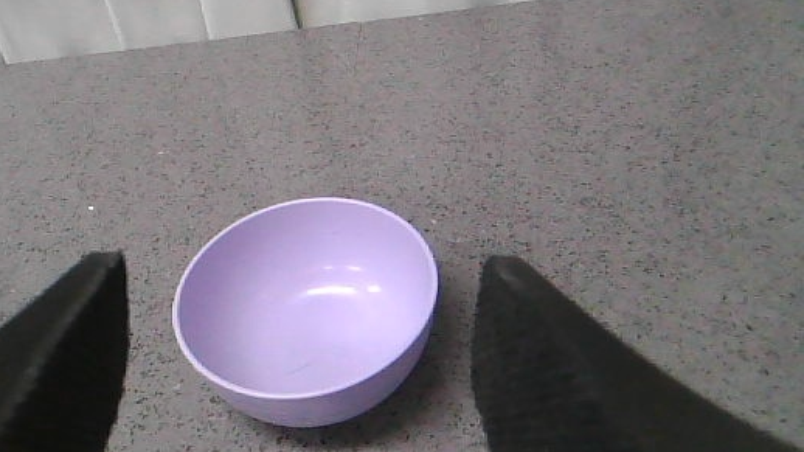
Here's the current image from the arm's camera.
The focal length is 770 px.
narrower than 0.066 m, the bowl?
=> No.
